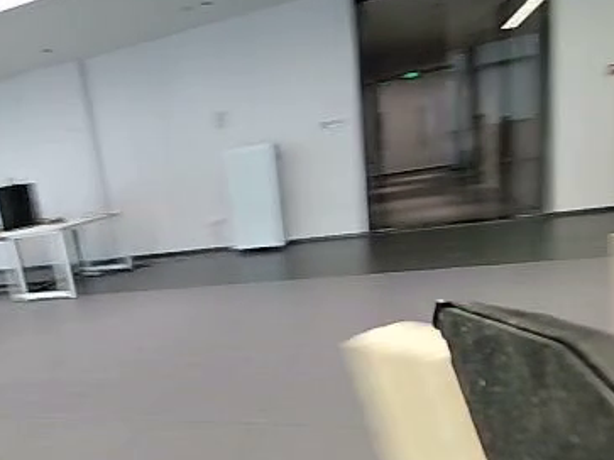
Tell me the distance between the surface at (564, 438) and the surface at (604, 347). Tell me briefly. ~13 mm
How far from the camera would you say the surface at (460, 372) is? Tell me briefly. Around 90 mm.
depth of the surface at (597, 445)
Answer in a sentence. I'd say 64 mm.
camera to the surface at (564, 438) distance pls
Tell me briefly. Looks like 69 mm.
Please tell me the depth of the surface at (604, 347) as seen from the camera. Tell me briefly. 67 mm.
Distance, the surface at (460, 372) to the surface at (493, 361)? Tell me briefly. About 10 mm.
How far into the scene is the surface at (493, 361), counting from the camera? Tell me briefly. About 81 mm from the camera.
